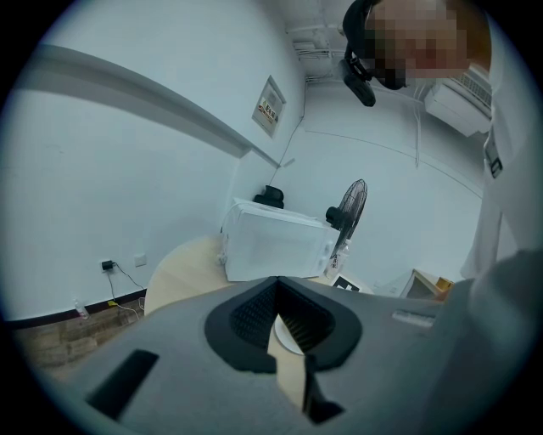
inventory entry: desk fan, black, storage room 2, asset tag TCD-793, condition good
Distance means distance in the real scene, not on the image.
Distance, pixel column 293, row 132 to pixel column 240, row 193? 128 cm
Tell me how far into the scene the standing fan at column 348, row 208 sits, measured from the camera. 108 cm
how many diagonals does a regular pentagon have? five
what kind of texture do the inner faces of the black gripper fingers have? they look ridged, with a fine grid-like texture.
Compute the norm of the vector from pixel column 356, row 154 to the standing fan at column 348, row 208. 91 cm
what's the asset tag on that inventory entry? TCD-793
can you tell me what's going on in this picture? it's a tilted fisheye view from a gripper in a pale-walled room, with a white boxy object on a round table, a dark fan behind it, and a person with a blurred face leaning in at the top right.
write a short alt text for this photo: wide-angle gripper view of a white box-like object on a table in a white room, with a person at the upper right.
Which is closer: pixel column 393, row 217, pixel column 293, row 132? pixel column 393, row 217
